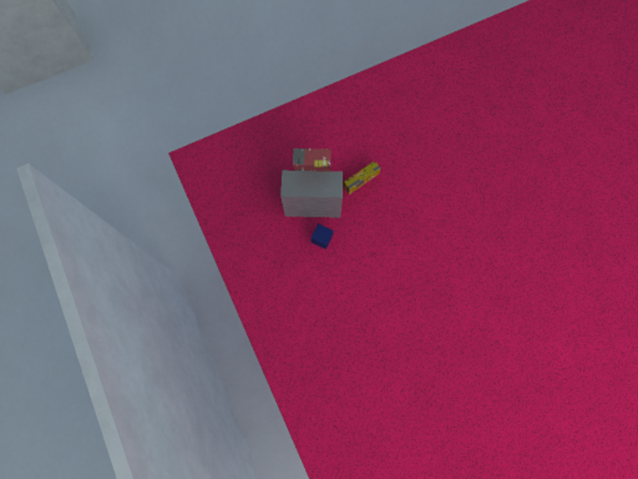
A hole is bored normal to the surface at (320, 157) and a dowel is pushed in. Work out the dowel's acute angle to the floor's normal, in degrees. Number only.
14
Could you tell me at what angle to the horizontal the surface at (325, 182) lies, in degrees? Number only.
0
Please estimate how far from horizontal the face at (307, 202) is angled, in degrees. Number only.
89
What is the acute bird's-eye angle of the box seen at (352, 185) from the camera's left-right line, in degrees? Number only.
36
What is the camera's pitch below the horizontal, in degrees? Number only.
73
